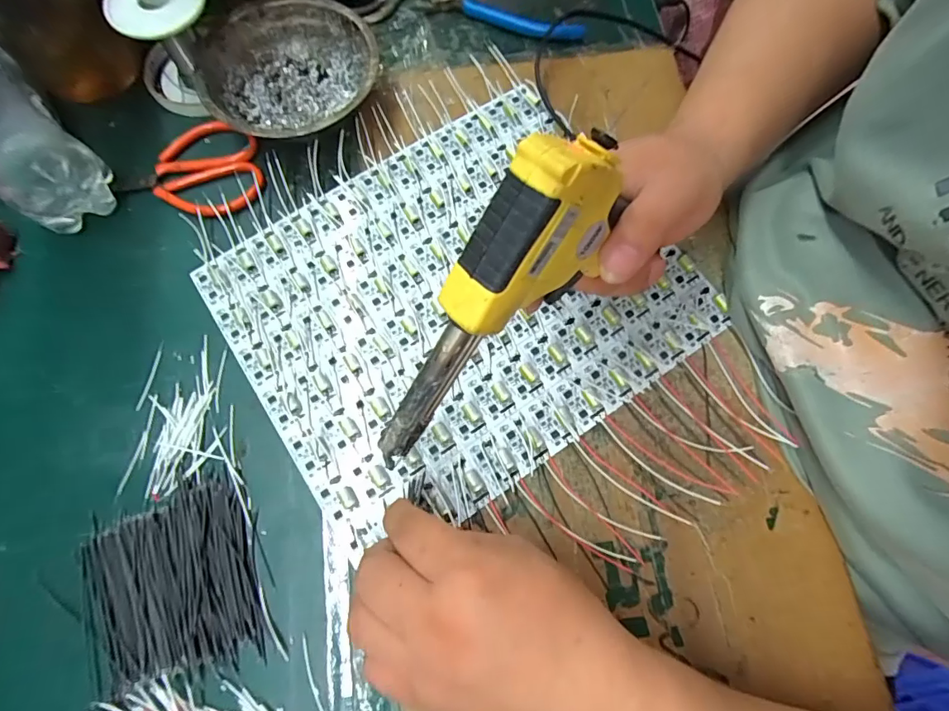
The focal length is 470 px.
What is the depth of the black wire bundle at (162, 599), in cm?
26.7
